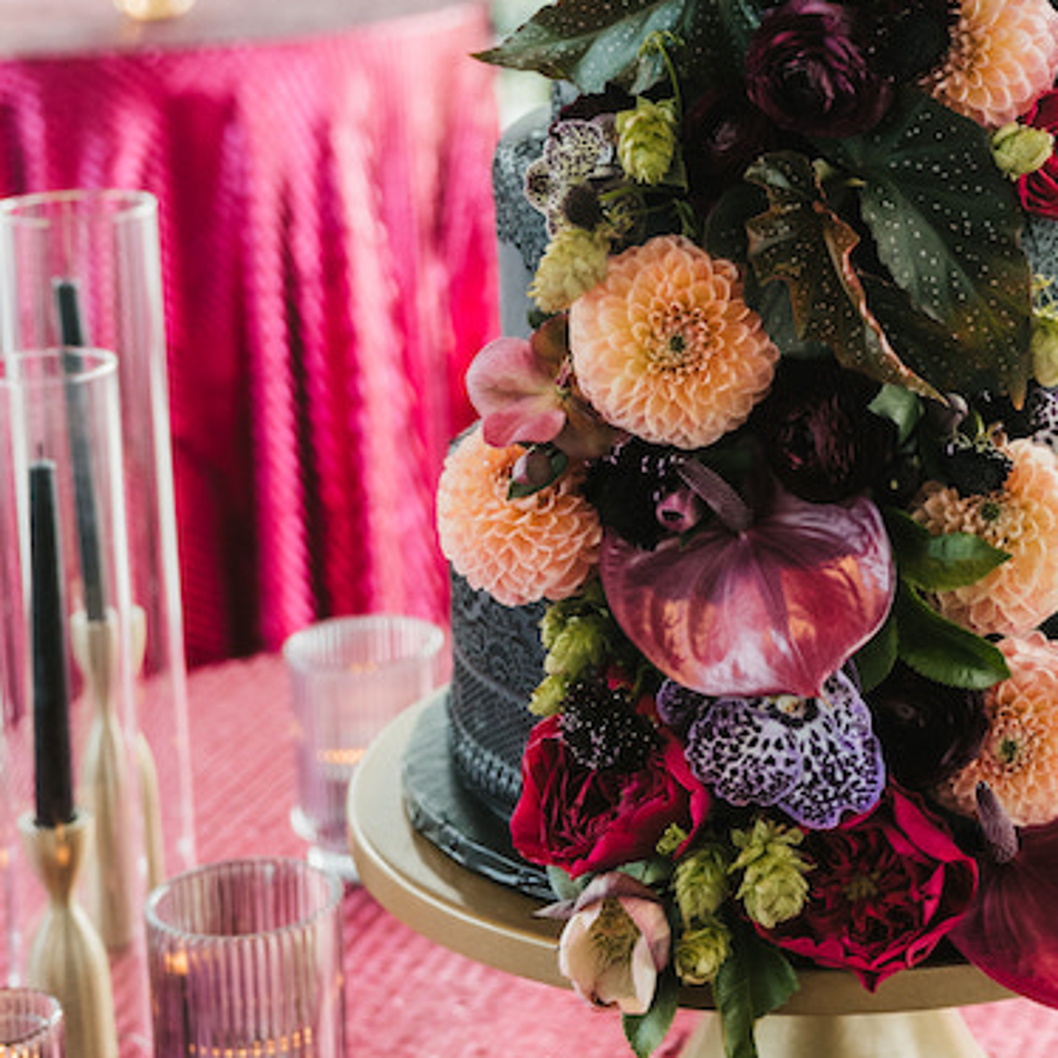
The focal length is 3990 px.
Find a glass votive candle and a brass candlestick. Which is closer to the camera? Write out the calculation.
Glass votive candle: at (250, 1028), depth ≈ 142.2 cm
Brass candlestick: at (111, 782), depth ≈ 158.1 cm
Compare the depths: 142.2 < 158.1
Answer: glass votive candle
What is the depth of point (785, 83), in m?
1.272
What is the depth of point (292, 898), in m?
1.468
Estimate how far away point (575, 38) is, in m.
1.321
